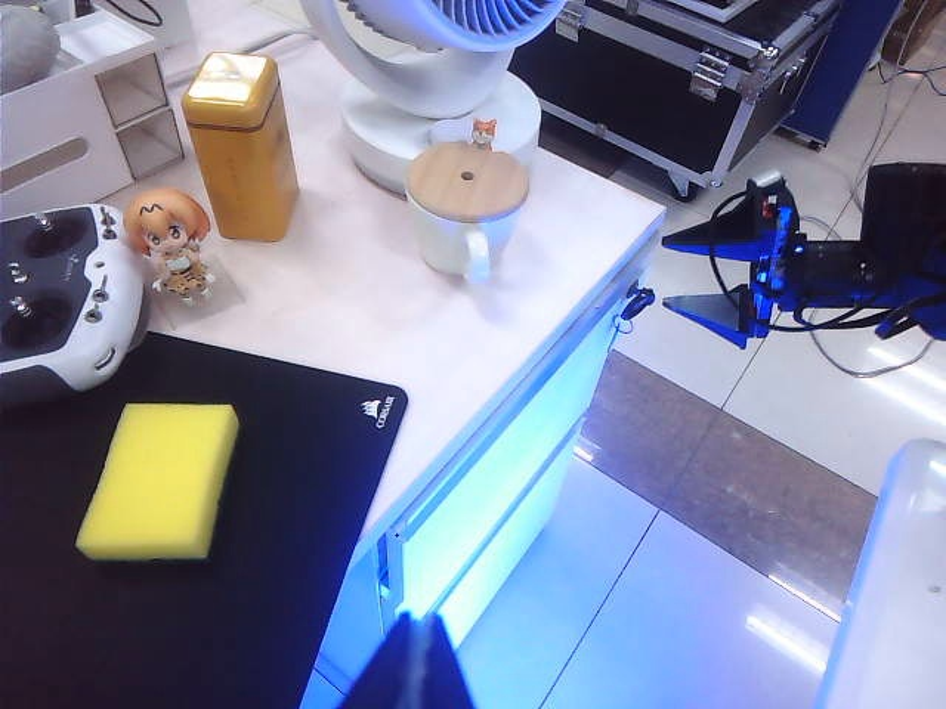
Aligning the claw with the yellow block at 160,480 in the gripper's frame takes 19 centimeters left and 19 centimeters down.
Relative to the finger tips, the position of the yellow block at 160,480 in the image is higher.
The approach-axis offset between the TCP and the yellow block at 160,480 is 26 centimeters.
